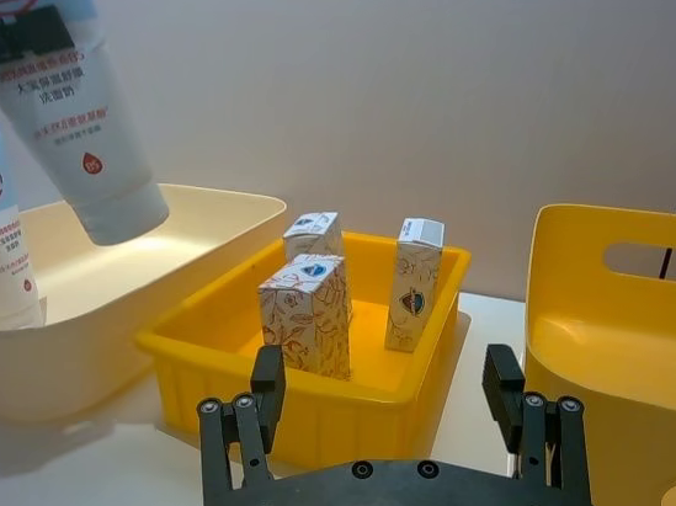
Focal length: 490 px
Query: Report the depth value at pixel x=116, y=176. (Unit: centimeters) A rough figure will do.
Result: 27 cm
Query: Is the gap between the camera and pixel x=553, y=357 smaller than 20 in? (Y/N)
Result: Y
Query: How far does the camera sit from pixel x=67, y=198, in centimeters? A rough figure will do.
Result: 28 cm
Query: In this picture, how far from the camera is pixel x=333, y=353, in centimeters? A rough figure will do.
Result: 33 cm
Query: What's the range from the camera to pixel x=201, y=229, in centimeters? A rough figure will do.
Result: 63 cm
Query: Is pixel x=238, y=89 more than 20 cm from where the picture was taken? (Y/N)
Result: Y
